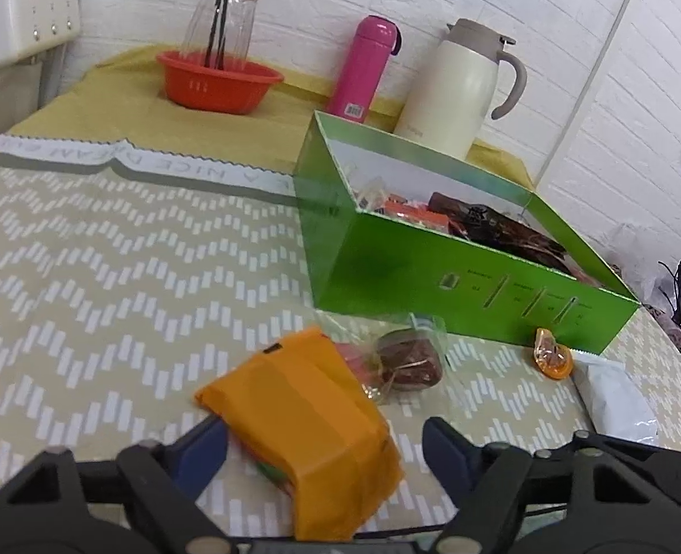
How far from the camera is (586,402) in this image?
0.27m

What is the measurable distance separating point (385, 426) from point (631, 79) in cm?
101.9

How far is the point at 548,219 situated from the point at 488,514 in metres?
0.45

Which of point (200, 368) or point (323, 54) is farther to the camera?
point (323, 54)

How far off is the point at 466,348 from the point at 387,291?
73mm

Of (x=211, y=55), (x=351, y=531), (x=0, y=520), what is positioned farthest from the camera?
(x=211, y=55)

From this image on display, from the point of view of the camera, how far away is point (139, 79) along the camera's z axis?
1.830ft

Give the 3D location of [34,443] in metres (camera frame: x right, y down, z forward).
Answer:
(-0.120, 0.062, 0.125)

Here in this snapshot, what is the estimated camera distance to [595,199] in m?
0.93

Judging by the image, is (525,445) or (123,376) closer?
(123,376)

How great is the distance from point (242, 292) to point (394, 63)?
1.983 feet

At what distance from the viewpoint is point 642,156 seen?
86.8 centimetres

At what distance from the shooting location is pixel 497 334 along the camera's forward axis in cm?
29.5

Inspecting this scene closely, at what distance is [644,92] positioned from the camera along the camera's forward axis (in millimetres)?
758

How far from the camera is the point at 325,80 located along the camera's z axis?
2.208 feet

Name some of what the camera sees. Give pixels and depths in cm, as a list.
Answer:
- brown cake (404,364): 20.7 cm
- orange packet (306,425): 15.2 cm
- small orange candy (550,359): 28.7 cm
- table (36,284): 18.8 cm
- white packet (614,398): 25.5 cm
- green box (436,284): 25.7 cm

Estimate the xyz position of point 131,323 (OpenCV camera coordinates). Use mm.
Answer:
(-105, 21, 195)

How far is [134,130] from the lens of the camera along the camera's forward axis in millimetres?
393
